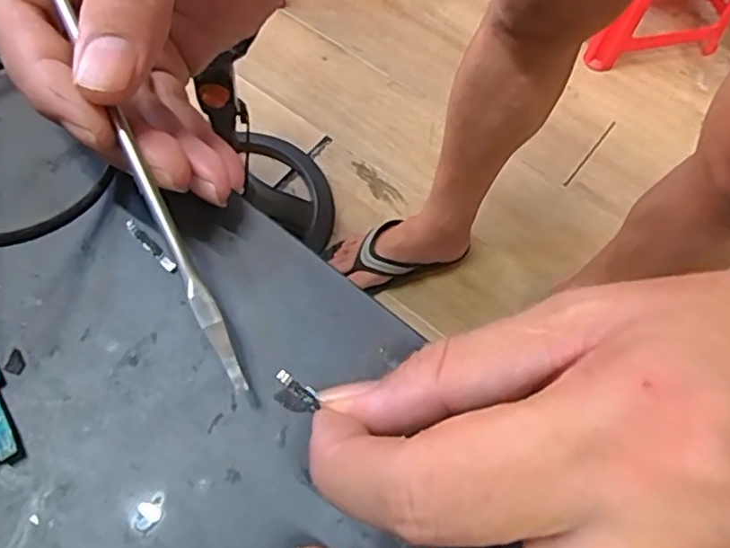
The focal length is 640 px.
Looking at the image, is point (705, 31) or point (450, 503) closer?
point (450, 503)

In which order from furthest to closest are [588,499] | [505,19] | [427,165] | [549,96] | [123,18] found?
[427,165] → [549,96] → [505,19] → [123,18] → [588,499]

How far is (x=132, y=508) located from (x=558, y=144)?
115.9cm

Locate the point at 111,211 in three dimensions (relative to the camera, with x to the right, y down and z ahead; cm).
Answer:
(-8.4, -2.1, 20.6)

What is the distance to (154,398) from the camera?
18.0 cm

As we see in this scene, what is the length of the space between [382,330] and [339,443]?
0.053 meters

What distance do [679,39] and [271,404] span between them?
136.9 centimetres

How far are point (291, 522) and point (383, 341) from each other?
0.189 feet

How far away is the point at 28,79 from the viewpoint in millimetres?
172

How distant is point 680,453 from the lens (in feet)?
0.366

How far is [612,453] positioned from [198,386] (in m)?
0.114

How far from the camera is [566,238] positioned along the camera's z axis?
3.685ft

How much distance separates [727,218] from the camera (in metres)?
0.648

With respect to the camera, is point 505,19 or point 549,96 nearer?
point 505,19

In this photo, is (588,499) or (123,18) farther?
(123,18)

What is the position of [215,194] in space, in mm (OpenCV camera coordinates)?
(-45, -24, 191)

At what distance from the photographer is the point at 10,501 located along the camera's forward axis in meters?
0.164

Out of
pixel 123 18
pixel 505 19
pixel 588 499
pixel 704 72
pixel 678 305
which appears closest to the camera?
pixel 588 499

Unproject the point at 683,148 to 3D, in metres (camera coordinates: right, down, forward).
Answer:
(0.616, -0.243, 1.284)

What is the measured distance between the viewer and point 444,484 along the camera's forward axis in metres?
0.124

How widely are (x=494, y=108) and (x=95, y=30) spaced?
2.319ft

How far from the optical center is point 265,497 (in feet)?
0.559

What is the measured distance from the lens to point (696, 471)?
11.0 cm
